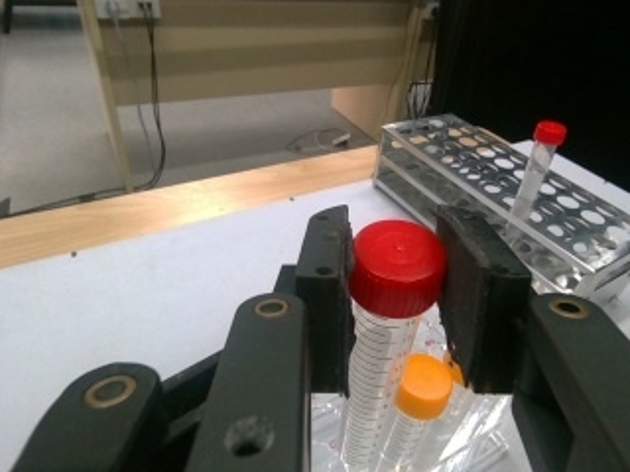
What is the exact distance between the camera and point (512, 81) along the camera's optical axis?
4.089 ft

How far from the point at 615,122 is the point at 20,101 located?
2.573m

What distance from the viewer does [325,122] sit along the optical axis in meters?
2.318

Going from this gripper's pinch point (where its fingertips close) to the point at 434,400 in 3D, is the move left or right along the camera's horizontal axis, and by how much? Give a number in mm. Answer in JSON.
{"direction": "right", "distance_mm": 22}

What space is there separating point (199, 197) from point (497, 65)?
1.172 meters

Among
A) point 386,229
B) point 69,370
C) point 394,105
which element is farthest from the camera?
point 394,105

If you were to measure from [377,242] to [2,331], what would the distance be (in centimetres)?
30.3

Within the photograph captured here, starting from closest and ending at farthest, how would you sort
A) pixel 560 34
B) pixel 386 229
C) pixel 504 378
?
pixel 504 378
pixel 386 229
pixel 560 34

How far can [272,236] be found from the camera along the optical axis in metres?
0.397

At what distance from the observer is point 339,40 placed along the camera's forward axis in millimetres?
1604

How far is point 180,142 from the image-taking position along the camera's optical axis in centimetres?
200.5

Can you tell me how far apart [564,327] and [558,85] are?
1299 millimetres

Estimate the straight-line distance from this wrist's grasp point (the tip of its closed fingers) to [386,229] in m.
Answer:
0.004

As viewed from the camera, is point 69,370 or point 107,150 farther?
point 107,150

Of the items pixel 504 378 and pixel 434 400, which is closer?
pixel 504 378

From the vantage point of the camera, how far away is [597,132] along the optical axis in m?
1.049

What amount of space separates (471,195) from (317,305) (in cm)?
30.8

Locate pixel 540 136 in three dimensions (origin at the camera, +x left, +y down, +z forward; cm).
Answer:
(-17.0, -7.5, 30.9)

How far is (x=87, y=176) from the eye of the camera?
1.741 metres

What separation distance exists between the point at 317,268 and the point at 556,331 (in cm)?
4.2

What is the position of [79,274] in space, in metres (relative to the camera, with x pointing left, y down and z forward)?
(0.182, 0.030, 0.346)

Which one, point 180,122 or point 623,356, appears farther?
point 180,122

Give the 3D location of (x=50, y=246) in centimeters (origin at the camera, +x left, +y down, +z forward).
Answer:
(23.5, 1.0, 39.8)

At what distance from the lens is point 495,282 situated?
7.5 centimetres

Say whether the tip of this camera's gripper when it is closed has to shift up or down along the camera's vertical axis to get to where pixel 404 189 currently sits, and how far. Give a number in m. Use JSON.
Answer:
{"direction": "up", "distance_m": 0.049}

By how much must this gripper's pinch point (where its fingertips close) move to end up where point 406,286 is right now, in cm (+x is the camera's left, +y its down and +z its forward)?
(-0.1, 0.9, -1.8)

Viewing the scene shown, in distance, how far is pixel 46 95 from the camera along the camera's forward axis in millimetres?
2331
